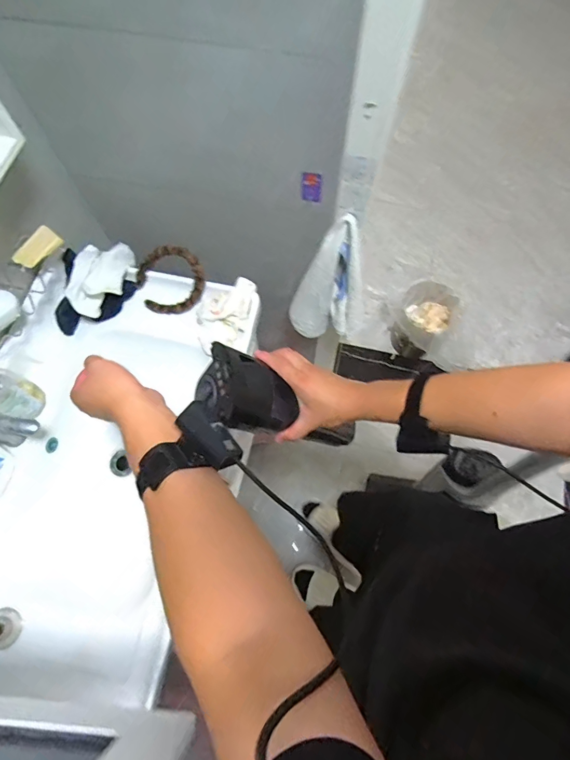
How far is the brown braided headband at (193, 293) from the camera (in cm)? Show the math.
Endpoints: (136, 279), (205, 279)
True span: about 15.0 cm
Span in the image = 205 - 136 = 69 px
Focal length: about 410 px
Distance from the camera = focal length * true span / span in the image = 410 * 15.0 / 69 = 89.1 cm
